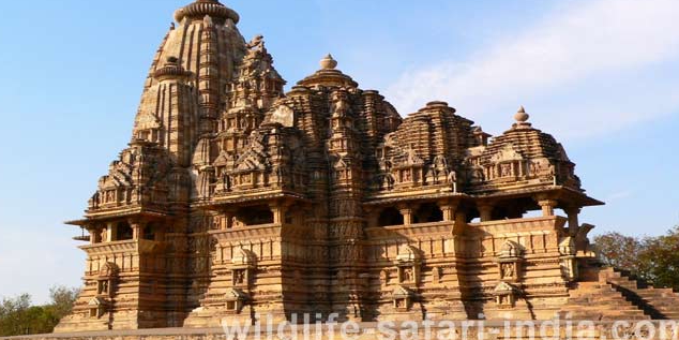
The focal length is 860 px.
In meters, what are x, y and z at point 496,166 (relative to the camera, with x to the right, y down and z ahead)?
(5.69, -0.12, 31.20)

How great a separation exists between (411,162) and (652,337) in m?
14.1

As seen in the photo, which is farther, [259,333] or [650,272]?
[650,272]

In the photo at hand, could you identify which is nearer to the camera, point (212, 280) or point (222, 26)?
point (212, 280)

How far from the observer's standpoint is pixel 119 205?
118 ft

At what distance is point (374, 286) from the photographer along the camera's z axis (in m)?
32.3

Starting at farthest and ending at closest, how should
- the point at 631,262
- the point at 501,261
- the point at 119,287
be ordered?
the point at 631,262
the point at 119,287
the point at 501,261

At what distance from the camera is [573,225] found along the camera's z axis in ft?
105

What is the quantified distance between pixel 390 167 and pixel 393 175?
0.48 meters

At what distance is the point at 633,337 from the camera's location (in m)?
19.4

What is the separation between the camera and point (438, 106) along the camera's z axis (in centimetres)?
3381

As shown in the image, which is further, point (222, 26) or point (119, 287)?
point (222, 26)

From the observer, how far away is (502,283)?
29440 millimetres

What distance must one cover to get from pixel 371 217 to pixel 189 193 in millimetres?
8899

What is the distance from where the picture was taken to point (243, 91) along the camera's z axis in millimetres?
38779

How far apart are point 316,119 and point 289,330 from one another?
43.4 ft

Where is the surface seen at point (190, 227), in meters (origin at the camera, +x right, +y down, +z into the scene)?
(-6.42, 2.49, 36.97)

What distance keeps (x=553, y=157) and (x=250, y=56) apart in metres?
16.1

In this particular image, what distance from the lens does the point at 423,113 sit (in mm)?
33717

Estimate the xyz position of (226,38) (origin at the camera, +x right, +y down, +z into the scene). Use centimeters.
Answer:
(-554, -646, 4215)

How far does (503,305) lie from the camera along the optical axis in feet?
96.5

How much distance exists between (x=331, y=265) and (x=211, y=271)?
572 cm

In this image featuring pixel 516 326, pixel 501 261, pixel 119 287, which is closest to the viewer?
pixel 516 326
